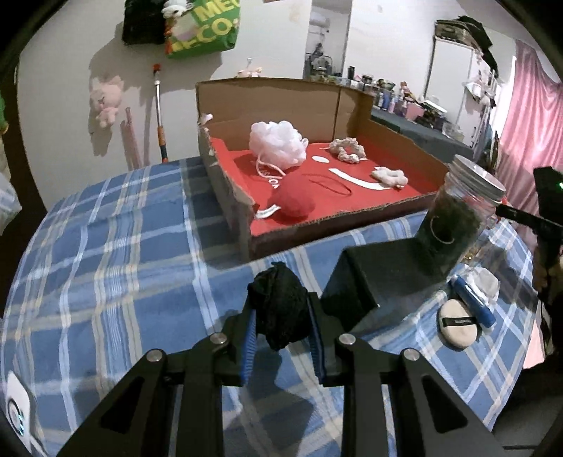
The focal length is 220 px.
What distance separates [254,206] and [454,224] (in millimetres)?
162

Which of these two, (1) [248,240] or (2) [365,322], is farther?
(1) [248,240]

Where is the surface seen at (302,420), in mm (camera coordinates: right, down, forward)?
(12, 108, 100)

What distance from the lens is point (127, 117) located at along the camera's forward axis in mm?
719

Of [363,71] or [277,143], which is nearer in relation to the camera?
[277,143]

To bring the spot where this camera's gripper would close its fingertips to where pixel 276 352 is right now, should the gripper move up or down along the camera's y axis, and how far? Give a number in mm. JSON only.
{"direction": "down", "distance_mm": 39}

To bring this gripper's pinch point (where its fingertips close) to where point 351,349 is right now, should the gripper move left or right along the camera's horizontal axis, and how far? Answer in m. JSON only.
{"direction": "right", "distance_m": 0.026}

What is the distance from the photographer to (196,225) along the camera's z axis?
215 mm

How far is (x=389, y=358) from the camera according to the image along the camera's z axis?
6.8 centimetres

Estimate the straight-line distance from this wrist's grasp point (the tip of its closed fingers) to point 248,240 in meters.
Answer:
0.06

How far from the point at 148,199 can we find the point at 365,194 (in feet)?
0.99

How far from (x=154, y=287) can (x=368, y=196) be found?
0.932 ft

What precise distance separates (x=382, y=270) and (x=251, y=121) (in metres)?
0.34

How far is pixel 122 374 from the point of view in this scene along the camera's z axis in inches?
3.97

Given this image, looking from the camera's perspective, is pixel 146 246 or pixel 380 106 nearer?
pixel 146 246

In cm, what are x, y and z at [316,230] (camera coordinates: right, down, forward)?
(3.0, -1.2, 18.7)

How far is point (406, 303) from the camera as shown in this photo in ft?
0.36

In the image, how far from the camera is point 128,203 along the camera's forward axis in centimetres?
23.7

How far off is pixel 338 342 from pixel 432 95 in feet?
7.41

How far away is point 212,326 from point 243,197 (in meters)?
0.10

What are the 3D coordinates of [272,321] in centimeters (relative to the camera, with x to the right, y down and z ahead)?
(-0.5, 3.8, 10.2)

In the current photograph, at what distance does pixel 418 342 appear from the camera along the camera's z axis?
138 mm

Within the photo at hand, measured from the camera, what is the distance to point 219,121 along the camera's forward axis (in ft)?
1.02

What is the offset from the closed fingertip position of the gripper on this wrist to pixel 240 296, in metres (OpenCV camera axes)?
(-0.032, 0.006, 0.030)

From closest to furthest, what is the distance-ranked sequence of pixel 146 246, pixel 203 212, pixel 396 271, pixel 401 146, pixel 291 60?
pixel 396 271, pixel 146 246, pixel 203 212, pixel 401 146, pixel 291 60

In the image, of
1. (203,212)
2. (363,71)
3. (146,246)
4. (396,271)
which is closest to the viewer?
(396,271)

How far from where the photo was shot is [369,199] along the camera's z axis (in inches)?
11.00
